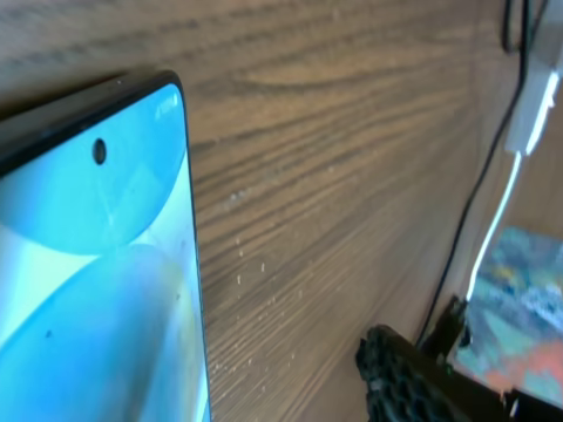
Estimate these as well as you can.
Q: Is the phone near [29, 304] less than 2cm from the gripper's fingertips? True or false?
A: False
